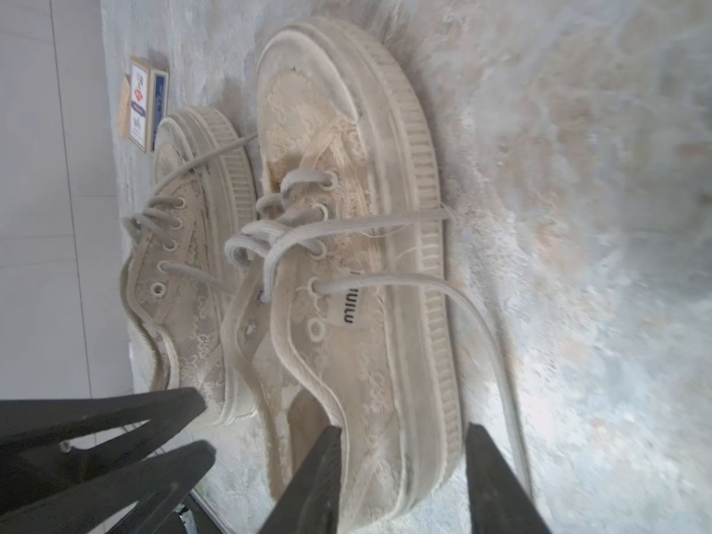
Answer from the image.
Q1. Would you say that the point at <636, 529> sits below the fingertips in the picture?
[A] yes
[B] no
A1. A

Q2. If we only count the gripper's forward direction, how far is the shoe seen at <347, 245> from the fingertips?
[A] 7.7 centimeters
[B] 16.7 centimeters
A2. A

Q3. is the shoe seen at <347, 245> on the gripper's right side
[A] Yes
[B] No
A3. B

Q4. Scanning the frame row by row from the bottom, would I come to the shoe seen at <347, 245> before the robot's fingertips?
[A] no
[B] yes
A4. A

